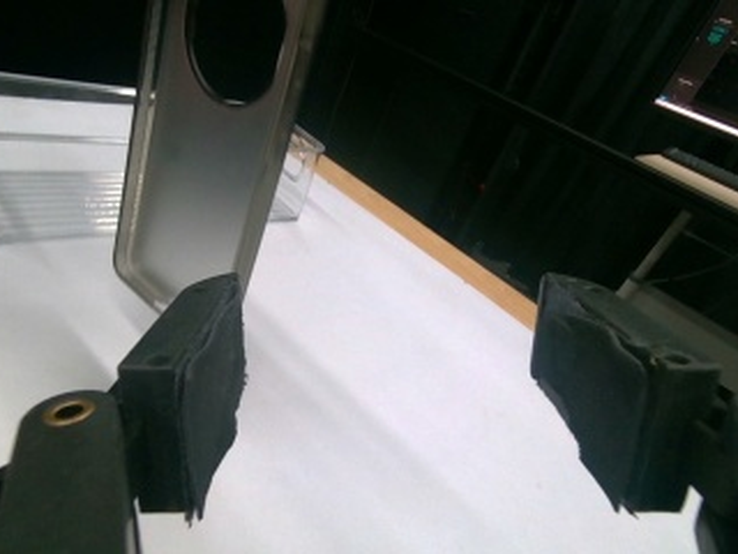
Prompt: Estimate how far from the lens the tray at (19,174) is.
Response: Approx. 0.29m

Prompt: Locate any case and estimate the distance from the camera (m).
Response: (201,174), 0.23m

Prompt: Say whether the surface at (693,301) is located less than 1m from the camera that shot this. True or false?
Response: False

